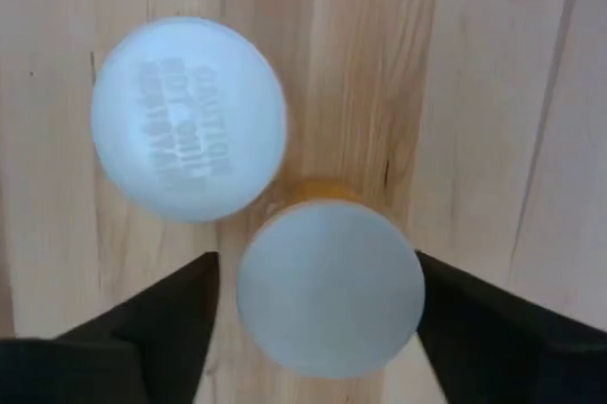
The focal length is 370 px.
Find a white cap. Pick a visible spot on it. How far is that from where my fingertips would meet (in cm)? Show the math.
Where the fingertips would meet: pixel (310, 269), depth ≈ 11.0 cm
White cap: pixel (188, 115), depth ≈ 7.9 cm
Forward = object depth - fingertip depth = 7.9 - 11.0 = -3.1 cm
Right of the fingertips ≈ -2.9 cm
Down from the fingertips ≈ -3.9 cm
Straight-line distance = sqrt(forward^2 + right^2 + down^2) = sqrt((-3.1)^2 + (-2.9)^2 + (-3.9)^2) = 5.8 cm
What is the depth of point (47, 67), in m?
0.147
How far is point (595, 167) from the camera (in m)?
0.135
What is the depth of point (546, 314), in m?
0.067
